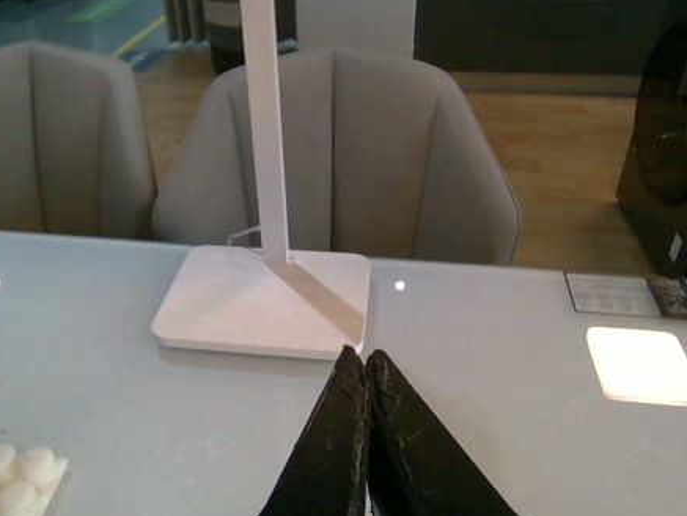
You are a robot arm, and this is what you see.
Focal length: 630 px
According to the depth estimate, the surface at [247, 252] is 30.5 inches from the camera.
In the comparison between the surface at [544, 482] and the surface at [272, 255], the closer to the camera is the surface at [544, 482].
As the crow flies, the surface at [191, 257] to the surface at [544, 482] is 18.1 inches.
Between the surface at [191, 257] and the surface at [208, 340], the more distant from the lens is the surface at [191, 257].
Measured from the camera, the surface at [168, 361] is 25.5 inches away.
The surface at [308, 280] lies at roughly 28.6 inches from the camera.
